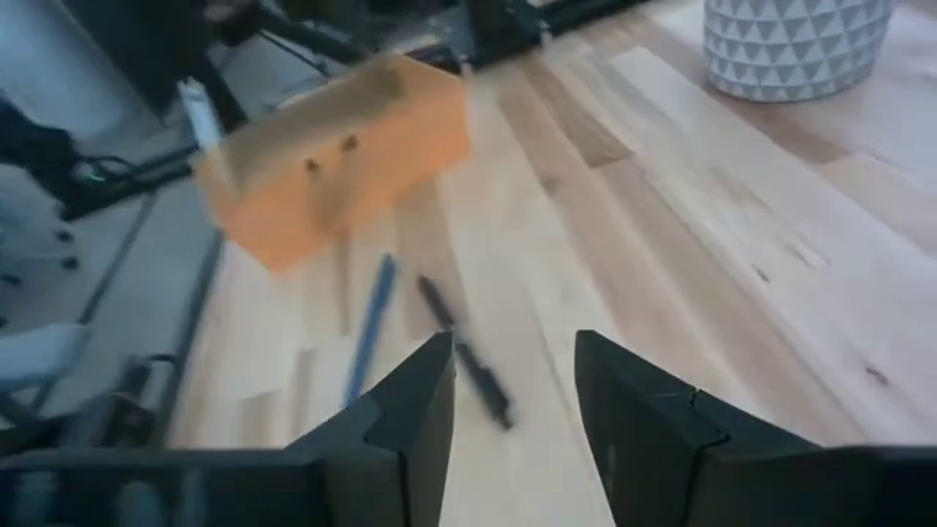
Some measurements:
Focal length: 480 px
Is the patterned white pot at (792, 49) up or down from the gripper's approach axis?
Up.
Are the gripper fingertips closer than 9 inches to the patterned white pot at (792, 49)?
Nope.
